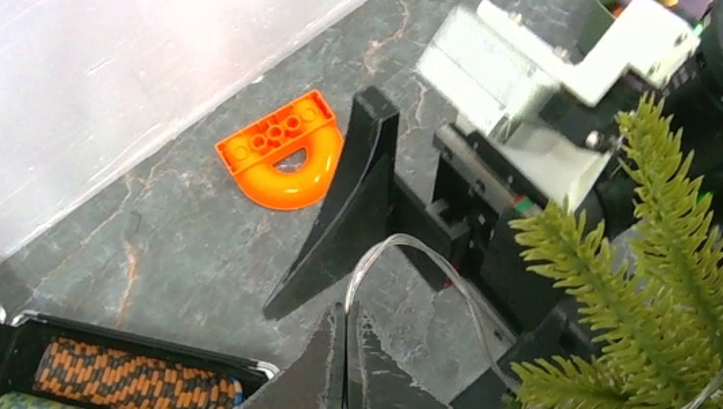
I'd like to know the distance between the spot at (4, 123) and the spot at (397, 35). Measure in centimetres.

about 32 cm

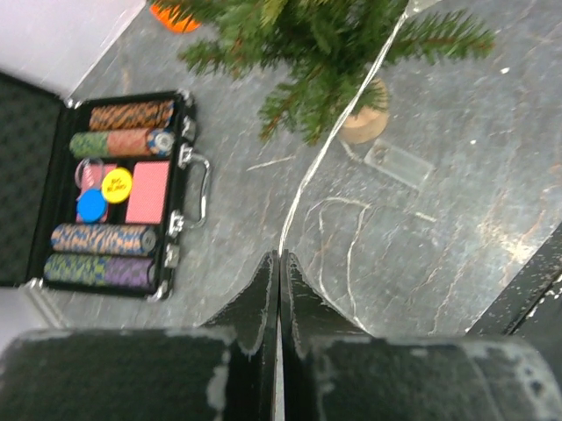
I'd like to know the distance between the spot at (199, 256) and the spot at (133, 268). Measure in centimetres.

about 8 cm

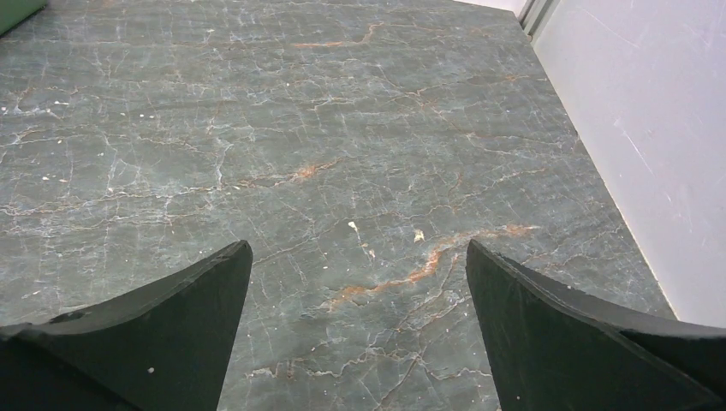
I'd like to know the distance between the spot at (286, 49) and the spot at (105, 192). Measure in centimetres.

about 21 cm

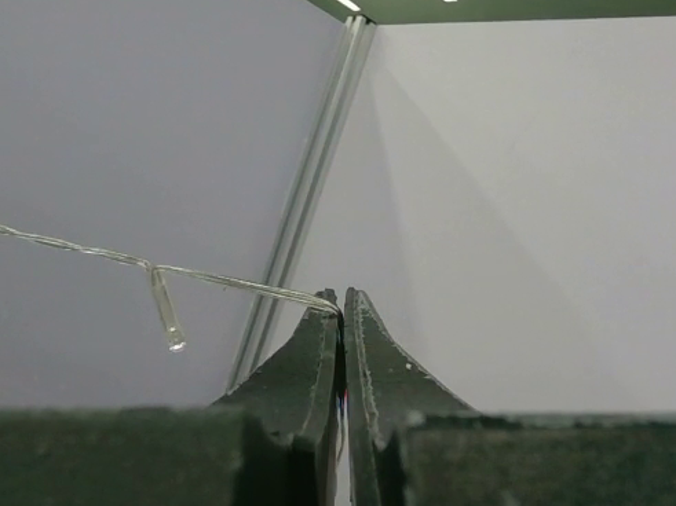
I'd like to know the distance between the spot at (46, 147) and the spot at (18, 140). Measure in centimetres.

about 3 cm

